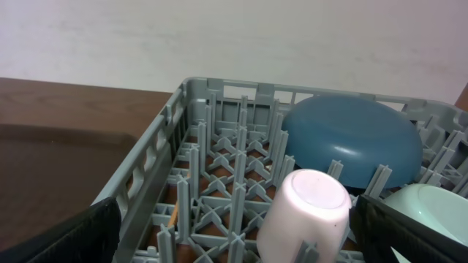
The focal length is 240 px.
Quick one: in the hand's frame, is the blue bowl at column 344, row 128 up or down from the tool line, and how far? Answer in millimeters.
Down 56 millimeters.
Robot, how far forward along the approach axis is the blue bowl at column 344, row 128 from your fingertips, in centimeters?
About 21.5 centimeters.
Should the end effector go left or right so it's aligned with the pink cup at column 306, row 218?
Right.
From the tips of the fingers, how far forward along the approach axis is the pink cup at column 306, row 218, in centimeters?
About 6.5 centimeters.
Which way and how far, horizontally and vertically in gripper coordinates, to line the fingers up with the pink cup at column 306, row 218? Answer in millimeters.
Right 56 millimeters / down 64 millimeters.
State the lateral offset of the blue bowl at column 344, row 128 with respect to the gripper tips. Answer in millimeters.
Right 147 millimeters.
